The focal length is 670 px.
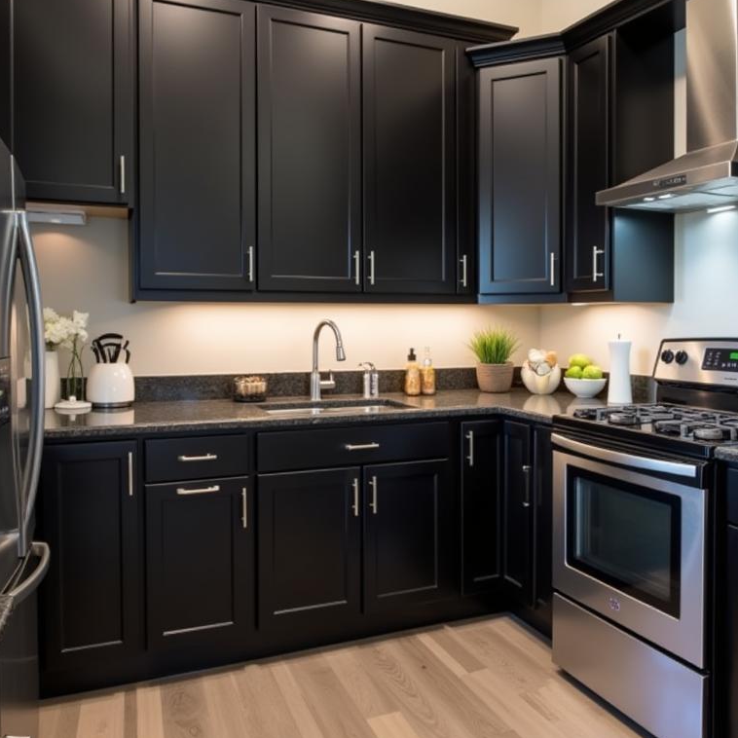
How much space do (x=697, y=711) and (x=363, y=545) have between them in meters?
1.26

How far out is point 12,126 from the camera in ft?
7.80

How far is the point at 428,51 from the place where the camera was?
309 centimetres

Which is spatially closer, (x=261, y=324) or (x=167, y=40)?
(x=167, y=40)

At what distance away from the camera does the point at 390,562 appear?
279cm

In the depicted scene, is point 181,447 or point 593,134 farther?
point 593,134

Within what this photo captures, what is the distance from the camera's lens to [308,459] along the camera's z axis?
8.61 feet

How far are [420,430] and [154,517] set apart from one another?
110 cm

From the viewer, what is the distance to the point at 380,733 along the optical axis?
2.16 metres

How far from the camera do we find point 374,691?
2.41m

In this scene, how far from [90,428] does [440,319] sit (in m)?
1.90

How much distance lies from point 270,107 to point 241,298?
2.70ft

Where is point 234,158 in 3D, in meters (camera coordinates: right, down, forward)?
(-0.57, -0.88, 2.76)

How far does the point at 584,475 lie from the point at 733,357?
2.55ft

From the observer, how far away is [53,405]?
2672 mm

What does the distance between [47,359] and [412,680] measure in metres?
1.87

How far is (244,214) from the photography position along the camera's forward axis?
2796 millimetres

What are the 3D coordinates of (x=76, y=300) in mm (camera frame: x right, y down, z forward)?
(-1264, -298, 2850)

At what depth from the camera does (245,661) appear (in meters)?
2.62

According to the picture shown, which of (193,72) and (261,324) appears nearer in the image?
(193,72)

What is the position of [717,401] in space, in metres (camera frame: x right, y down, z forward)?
(1.35, 0.12, 2.63)
